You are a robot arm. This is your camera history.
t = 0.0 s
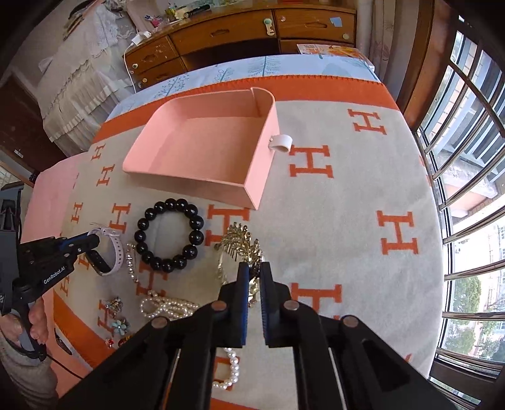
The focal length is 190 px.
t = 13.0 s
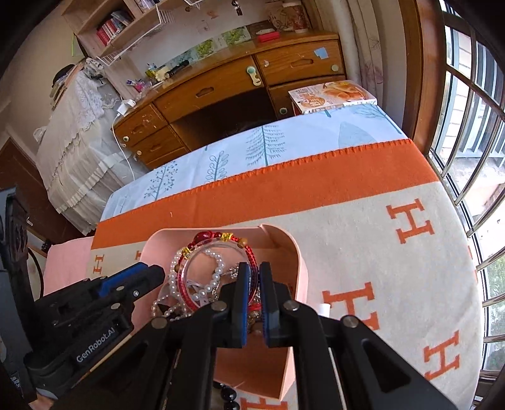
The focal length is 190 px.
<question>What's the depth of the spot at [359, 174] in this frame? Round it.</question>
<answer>20 centimetres</answer>
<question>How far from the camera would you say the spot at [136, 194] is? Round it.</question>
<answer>37 centimetres</answer>
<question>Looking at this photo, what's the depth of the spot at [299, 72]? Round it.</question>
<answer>59 centimetres</answer>
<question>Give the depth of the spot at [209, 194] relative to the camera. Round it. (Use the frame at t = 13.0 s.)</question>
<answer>27 centimetres</answer>
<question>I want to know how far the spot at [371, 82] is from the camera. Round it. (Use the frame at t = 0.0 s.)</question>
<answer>23 centimetres</answer>
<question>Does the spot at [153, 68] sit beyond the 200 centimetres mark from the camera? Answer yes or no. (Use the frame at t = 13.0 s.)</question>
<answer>no</answer>
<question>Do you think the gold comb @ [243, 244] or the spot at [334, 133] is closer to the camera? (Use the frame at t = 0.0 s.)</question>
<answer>the gold comb @ [243, 244]</answer>
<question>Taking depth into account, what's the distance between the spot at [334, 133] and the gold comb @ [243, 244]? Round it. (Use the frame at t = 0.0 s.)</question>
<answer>17 centimetres</answer>
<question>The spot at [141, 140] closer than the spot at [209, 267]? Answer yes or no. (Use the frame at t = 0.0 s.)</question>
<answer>no</answer>
